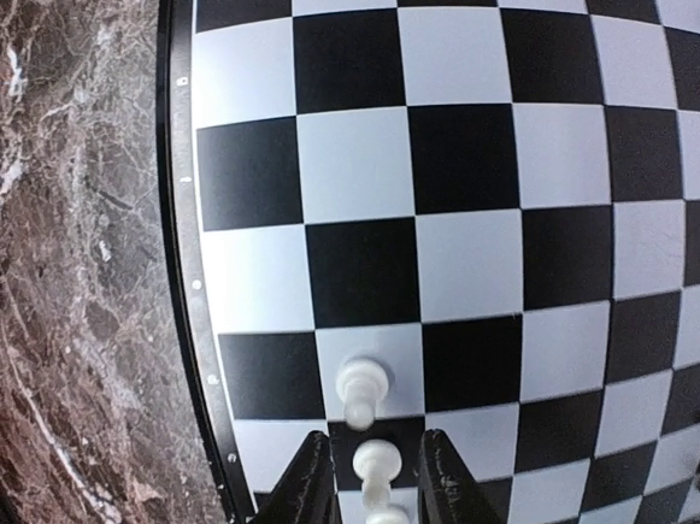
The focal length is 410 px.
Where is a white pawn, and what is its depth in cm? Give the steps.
Location: (363, 380)
Opposite edges: (336, 382), (378, 401)
Apparent span = √((378 − 336)² + (401 − 382)²) = 46 px
True span ≈ 1.4 cm
Distance from the camera = focal length × true span / apparent span = 410 × 1.4 / 46 = 12.5 cm
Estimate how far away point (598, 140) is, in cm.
11.4
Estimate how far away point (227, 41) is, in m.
0.11
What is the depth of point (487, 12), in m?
0.11
